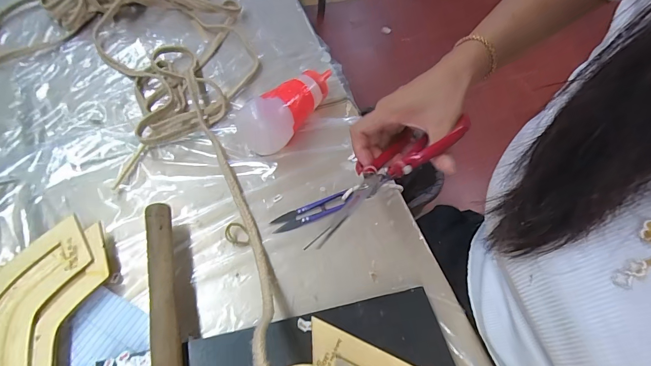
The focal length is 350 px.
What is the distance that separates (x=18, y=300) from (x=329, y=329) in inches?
11.13

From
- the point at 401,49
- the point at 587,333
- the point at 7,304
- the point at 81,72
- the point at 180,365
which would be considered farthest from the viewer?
the point at 401,49

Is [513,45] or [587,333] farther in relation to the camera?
[513,45]

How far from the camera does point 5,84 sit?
0.480 m

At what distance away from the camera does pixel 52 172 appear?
1.343 ft

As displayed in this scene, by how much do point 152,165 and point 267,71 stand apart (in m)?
0.213

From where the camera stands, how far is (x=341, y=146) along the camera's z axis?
44.9 centimetres

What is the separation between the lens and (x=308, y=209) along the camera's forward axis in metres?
0.402

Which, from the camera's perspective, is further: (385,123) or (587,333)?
(385,123)

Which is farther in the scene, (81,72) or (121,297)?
(81,72)

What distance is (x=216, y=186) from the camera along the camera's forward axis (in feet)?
1.347

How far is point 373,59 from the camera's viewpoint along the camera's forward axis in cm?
172.2

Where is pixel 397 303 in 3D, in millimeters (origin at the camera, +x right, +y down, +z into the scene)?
(69, 115, 332)

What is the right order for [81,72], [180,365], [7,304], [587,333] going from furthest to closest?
[81,72]
[7,304]
[180,365]
[587,333]

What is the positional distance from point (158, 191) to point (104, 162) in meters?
0.085

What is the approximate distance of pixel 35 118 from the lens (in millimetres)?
453

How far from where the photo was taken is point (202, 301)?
0.344m

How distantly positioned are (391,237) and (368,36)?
5.023ft

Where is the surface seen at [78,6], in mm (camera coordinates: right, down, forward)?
(-379, -270, 535)

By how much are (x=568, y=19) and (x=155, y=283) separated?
1.552 ft

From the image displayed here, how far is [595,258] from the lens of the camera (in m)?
0.194

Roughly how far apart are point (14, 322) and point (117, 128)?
242 mm

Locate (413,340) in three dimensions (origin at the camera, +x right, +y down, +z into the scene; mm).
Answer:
(80, 142, 314)
